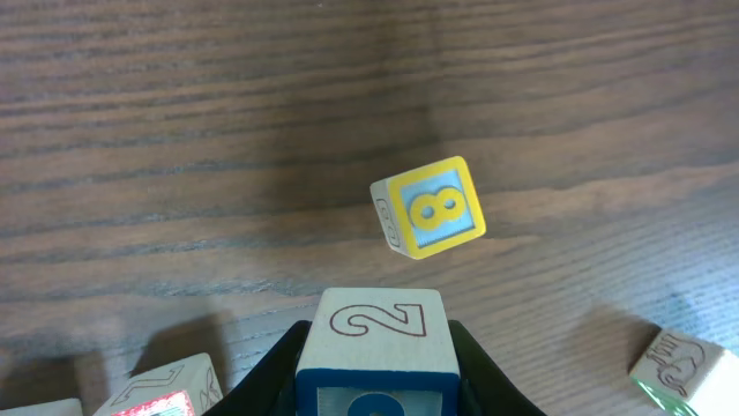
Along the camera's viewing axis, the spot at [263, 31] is 146 millimetres out.
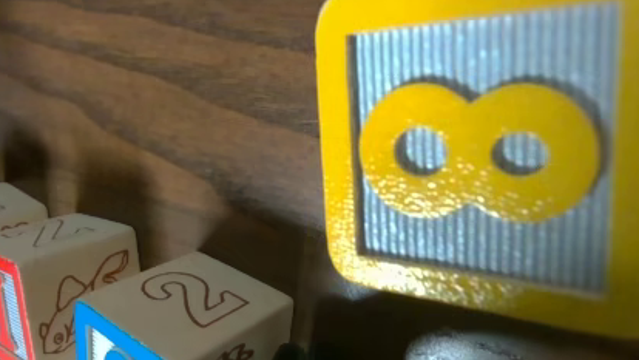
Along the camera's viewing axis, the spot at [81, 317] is 89 millimetres out.
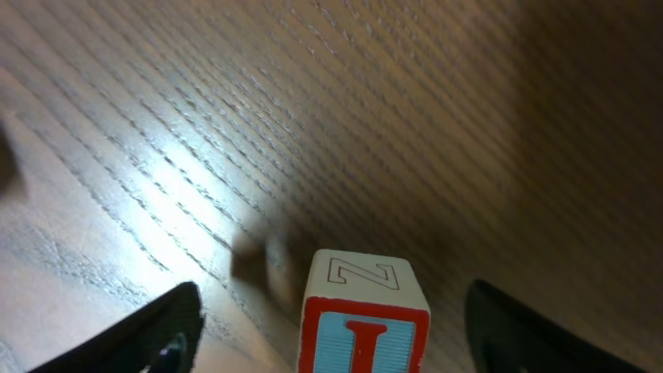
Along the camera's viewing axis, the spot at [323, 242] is 108 millimetres out.
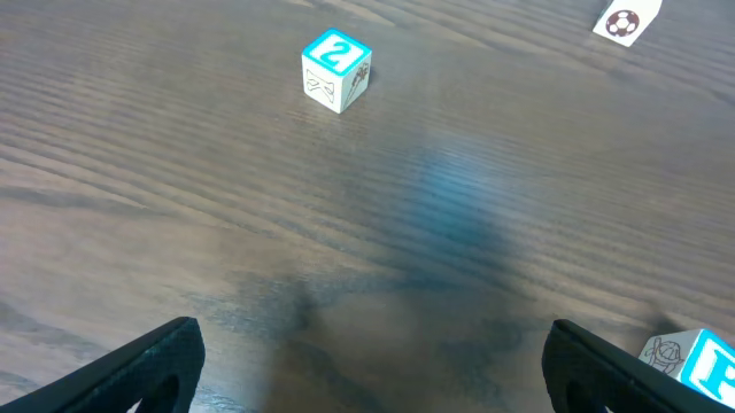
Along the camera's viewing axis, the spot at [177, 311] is 168 millimetres out.
